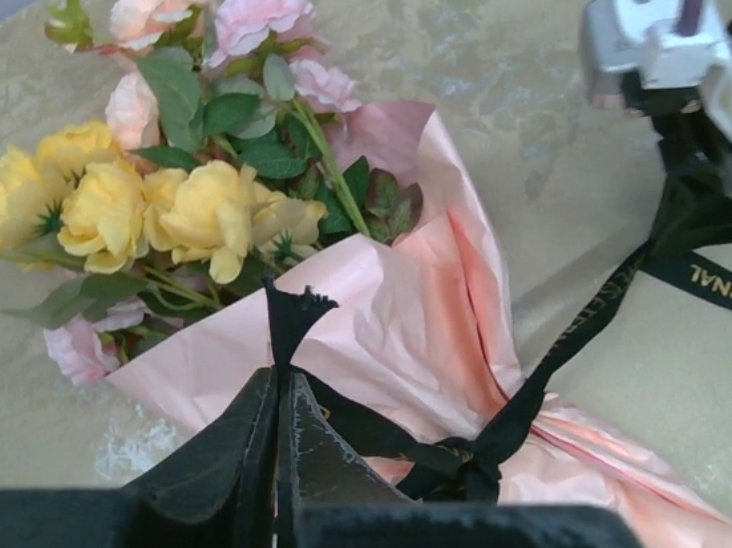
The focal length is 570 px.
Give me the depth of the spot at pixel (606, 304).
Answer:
Roughly 328 mm.
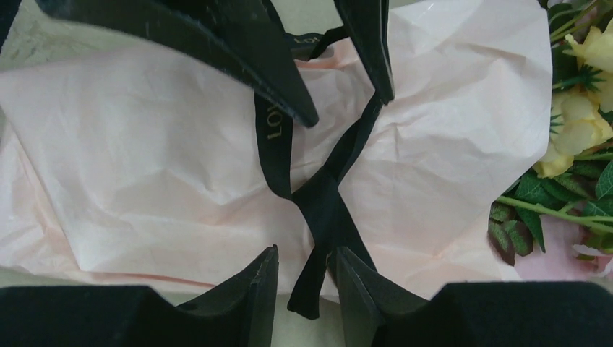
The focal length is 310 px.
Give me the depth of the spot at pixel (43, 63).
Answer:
Roughly 186 mm.
